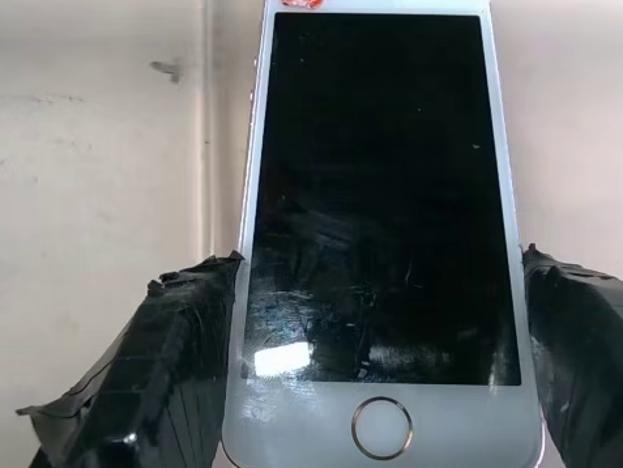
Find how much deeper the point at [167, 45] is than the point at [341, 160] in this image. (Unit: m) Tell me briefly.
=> About 0.029 meters.
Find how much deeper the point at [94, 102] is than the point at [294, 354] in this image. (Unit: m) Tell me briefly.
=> About 0.038 meters.
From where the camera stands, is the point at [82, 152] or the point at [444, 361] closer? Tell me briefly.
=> The nearer one is the point at [444, 361].
